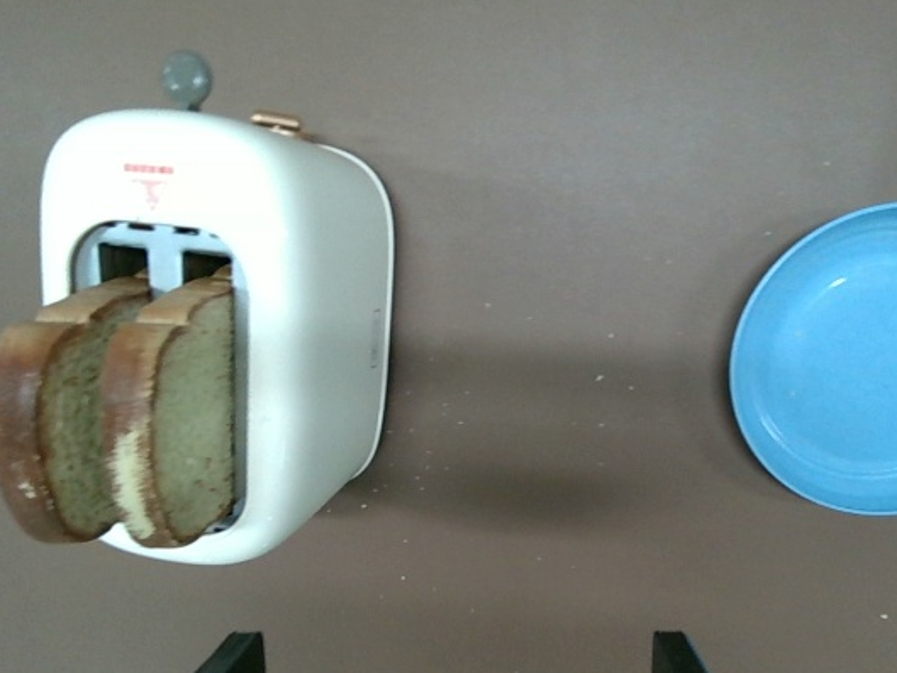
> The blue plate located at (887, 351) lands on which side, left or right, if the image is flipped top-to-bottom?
right
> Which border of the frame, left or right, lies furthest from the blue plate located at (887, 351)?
left
